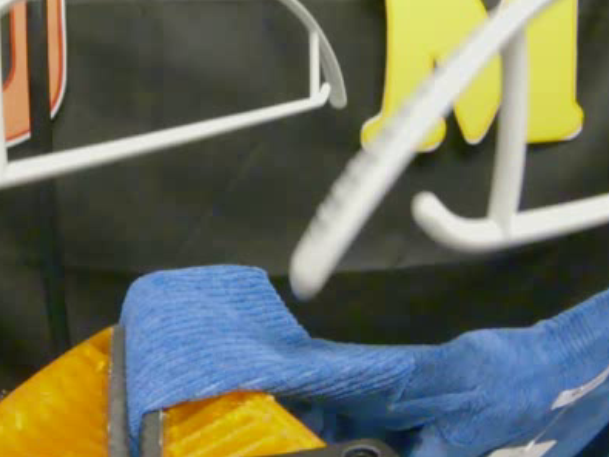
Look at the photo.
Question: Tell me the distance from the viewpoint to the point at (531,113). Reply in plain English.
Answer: Roughly 59.7 centimetres.

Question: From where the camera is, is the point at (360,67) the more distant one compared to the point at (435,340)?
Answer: no

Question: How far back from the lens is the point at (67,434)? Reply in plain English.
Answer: Roughly 8.8 centimetres from the viewpoint.

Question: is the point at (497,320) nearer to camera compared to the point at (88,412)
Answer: no

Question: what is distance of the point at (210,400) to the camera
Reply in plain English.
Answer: The camera is 10.8 centimetres from the point at (210,400).

